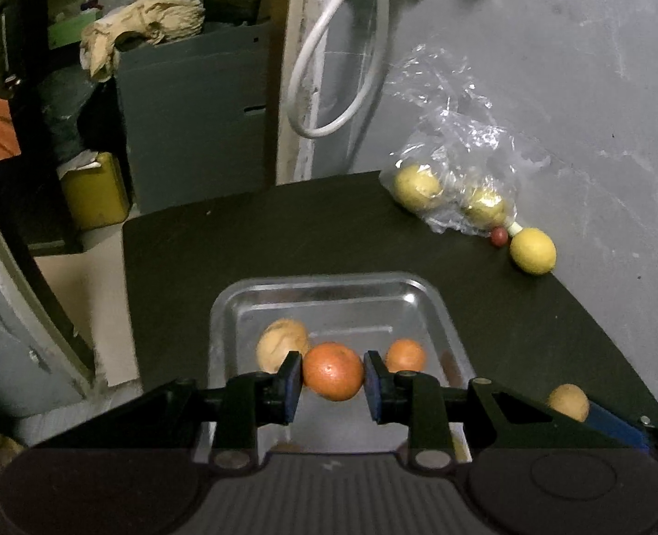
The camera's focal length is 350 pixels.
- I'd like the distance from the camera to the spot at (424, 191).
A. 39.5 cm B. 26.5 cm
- A
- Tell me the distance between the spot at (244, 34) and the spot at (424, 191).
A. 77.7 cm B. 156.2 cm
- A
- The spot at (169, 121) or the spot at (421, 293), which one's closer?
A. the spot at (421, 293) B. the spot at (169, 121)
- A
